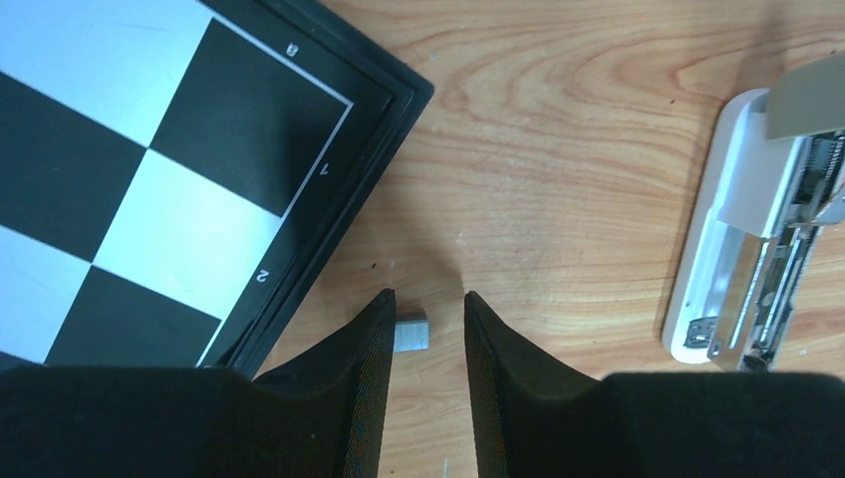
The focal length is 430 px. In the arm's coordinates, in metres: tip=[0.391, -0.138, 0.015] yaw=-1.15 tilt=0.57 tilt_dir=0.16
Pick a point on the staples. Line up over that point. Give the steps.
Staples: pixel (412, 334)
Where the gripper would land: (426, 290)
Offset right in the image ≈ -0.005 m
Offset up in the image ≈ -0.014 m
Image right, in the arm's axes = (cos(yaw), sin(yaw)) = (cos(-1.15), sin(-1.15)) = (0.408, -0.913)
Image up, in the arm's axes = (-sin(yaw), cos(yaw)) = (0.913, 0.408)
Move = offset right × image right + offset up × image up = -0.005 × (0.408, -0.913) + (-0.014) × (0.913, 0.408) = (-0.015, -0.001) m
Target = tip + move = (0.391, -0.138) + (-0.015, -0.001) = (0.376, -0.139) m
Length of the move = √((-0.015)² + (-0.001)²) = 0.015 m
Already lined up (within 0.02 m)? 0.015 < 0.02, so yes
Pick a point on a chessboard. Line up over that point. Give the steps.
Chessboard: pixel (120, 179)
Where the gripper would land: (426, 290)
Offset right in the image ≈ -0.080 m
Offset up in the image ≈ 0.046 m
Image right, in the arm's axes = (cos(yaw), sin(yaw)) = (cos(-1.15), sin(-1.15)) = (0.408, -0.913)
Image up, in the arm's axes = (-sin(yaw), cos(yaw)) = (0.913, 0.408)
Move = offset right × image right + offset up × image up = -0.080 × (0.408, -0.913) + 0.046 × (0.913, 0.408) = (0.009, 0.092) m
Target = tip + move = (0.391, -0.138) + (0.009, 0.092) = (0.400, -0.046) m
Length of the move = √(0.009² + 0.092²) = 0.092 m
Already lined up (within 0.02 m)? 0.092 ≥ 0.02, so no
